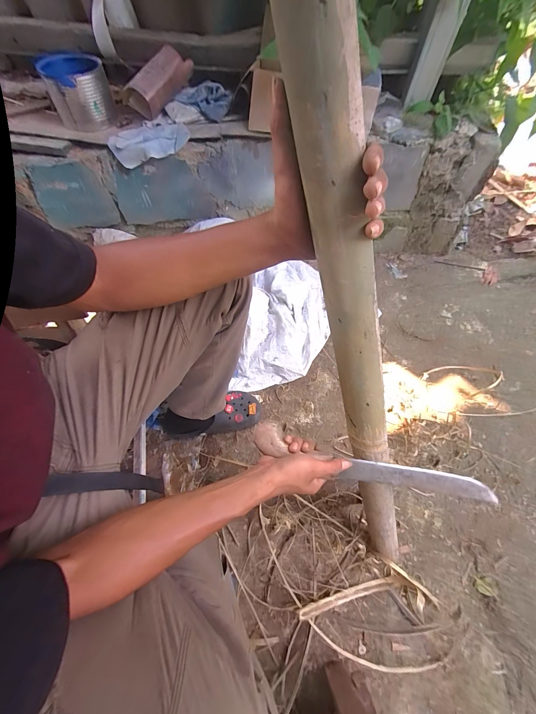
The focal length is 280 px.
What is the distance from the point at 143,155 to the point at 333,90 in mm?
765

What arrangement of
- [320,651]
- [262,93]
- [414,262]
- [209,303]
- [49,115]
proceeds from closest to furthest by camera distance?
1. [209,303]
2. [320,651]
3. [262,93]
4. [49,115]
5. [414,262]

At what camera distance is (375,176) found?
0.211m

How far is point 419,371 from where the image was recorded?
854mm

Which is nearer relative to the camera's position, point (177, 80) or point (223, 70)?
point (177, 80)

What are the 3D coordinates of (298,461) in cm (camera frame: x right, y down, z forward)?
(4.3, 15.0, 39.9)

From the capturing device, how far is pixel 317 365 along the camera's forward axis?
2.788 feet

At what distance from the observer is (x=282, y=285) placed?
0.866 m

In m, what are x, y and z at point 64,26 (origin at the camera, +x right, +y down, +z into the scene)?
(-0.613, -0.993, 0.837)

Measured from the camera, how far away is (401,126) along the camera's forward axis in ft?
2.626

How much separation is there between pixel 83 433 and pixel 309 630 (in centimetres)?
60.6

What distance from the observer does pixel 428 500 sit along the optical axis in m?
0.691

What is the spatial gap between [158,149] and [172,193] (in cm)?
12.0

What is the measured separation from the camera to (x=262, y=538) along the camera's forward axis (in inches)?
25.35

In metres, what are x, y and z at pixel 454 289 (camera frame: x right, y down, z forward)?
(0.674, -0.244, 1.006)

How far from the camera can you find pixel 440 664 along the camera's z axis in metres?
0.556

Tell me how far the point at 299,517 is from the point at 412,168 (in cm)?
105.0

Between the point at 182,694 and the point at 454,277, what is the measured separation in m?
1.251

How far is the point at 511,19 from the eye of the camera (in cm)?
71.4

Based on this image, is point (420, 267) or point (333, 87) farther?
point (420, 267)

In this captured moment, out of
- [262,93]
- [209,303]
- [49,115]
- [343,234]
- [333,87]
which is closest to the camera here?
[333,87]

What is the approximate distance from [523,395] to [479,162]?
706 millimetres

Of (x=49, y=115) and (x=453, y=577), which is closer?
(x=453, y=577)
